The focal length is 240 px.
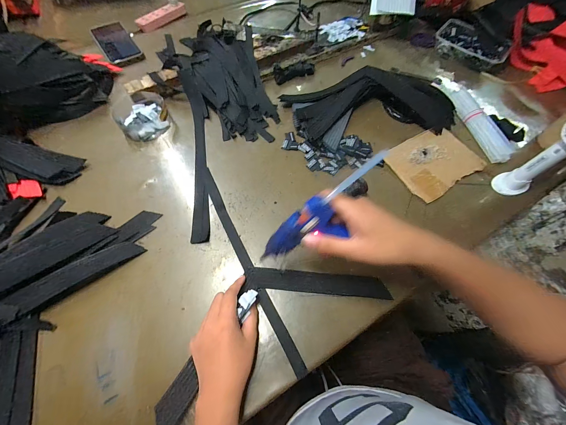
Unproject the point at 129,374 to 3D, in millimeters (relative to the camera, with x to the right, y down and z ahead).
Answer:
(-202, 213, 318)

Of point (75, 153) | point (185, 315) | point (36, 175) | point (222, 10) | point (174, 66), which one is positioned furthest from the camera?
point (222, 10)

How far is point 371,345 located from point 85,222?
54.9cm

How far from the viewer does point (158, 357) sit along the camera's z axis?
1.068ft

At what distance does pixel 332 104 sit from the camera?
1.641 feet

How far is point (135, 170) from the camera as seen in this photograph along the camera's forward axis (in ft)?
1.48

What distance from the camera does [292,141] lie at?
0.49 m

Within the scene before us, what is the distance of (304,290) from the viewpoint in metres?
0.37

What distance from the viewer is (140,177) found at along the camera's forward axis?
17.56 inches

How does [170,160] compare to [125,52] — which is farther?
[125,52]

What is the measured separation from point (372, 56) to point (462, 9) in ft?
1.01

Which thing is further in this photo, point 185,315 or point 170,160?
point 170,160

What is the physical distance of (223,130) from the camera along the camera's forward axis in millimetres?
502

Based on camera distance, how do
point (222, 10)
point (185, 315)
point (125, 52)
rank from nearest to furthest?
point (185, 315) < point (125, 52) < point (222, 10)

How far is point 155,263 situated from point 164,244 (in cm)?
3.2

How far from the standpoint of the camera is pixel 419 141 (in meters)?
0.49

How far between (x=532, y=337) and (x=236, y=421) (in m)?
0.34

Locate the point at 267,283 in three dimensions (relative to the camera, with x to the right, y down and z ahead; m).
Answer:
(-0.023, 0.108, 0.368)

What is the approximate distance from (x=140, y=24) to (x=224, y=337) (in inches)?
31.86

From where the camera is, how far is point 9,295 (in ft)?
1.06

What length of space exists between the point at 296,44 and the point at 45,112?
0.55 meters

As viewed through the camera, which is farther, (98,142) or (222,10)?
(222,10)

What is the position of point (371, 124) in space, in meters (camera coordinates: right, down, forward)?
(0.189, -0.188, 0.519)
